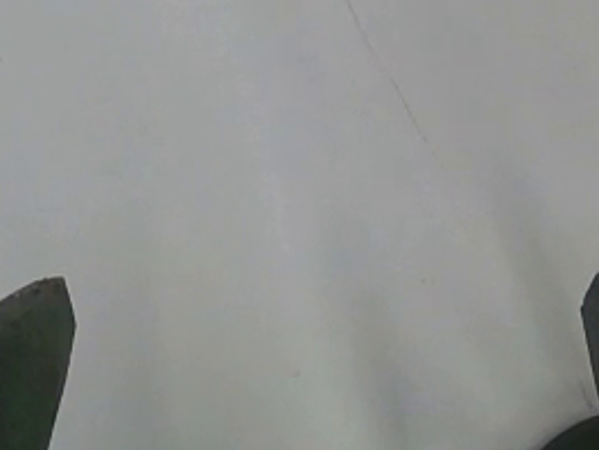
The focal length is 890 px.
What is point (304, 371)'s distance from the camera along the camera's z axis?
363 millimetres

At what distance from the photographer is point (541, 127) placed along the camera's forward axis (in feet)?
1.335

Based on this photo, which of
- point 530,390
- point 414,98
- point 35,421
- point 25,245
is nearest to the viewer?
point 35,421

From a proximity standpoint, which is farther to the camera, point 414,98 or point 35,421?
point 414,98

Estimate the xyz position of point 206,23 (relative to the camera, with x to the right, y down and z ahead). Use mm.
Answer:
(-45, -99, 435)

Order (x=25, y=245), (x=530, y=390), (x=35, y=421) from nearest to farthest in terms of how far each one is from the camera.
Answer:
1. (x=35, y=421)
2. (x=530, y=390)
3. (x=25, y=245)

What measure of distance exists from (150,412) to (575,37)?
266 millimetres

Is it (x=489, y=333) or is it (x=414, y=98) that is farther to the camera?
(x=414, y=98)

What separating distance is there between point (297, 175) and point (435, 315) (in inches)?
3.49

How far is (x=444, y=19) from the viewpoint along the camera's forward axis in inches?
17.06

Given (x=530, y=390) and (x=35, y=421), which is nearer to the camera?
(x=35, y=421)

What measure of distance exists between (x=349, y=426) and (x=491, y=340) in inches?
2.72

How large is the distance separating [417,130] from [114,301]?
156 millimetres

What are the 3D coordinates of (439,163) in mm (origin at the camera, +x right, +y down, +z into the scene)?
(64, -28, 400)

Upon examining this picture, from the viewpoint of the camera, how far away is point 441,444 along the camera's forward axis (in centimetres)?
34.9

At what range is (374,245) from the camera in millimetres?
385

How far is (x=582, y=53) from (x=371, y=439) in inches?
8.42

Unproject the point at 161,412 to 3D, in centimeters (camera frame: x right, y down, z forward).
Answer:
(-5.4, 7.4, 35.7)

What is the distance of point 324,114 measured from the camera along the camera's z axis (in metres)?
0.413

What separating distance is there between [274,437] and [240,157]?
12.7 centimetres

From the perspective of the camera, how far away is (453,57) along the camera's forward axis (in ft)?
1.390

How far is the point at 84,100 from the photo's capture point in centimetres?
41.8

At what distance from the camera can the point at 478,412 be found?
1.160ft
